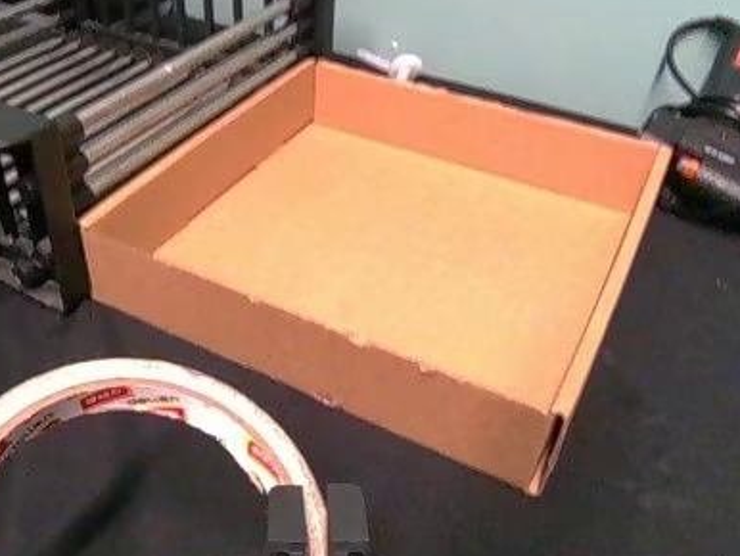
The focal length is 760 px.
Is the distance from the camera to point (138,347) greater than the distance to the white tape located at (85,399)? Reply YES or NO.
YES
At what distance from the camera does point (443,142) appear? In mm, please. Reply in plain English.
The distance between the lens and point (443,142) is 429 mm.
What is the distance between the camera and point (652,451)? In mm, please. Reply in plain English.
From the lens, point (652,451) is about 278 mm away.
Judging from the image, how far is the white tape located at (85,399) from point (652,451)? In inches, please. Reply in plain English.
The distance from the white tape located at (85,399) to point (652,451) is 7.8 in.
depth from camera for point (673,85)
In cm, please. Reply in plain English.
The camera sees point (673,85) at a depth of 47.1 cm.
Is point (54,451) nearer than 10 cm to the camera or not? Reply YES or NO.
NO
